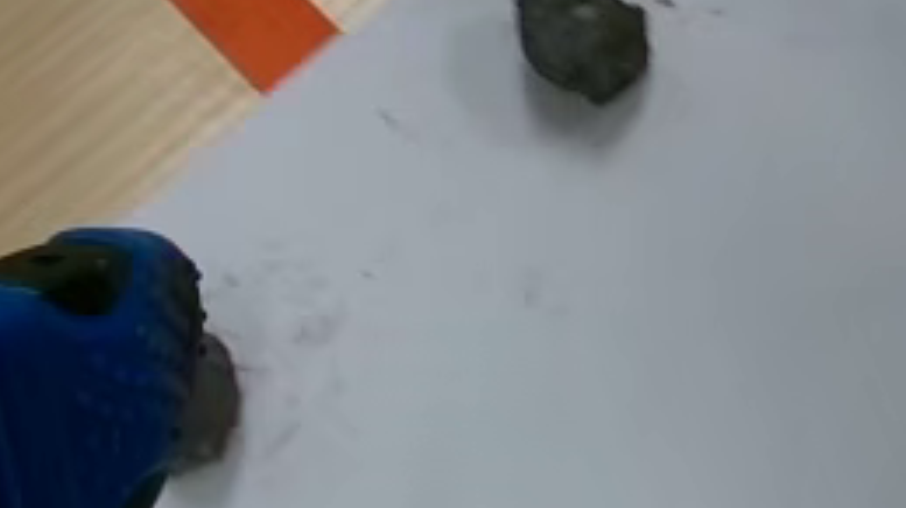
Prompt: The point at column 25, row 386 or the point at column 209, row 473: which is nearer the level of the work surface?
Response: The point at column 209, row 473

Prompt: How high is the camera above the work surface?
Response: 9.5 in

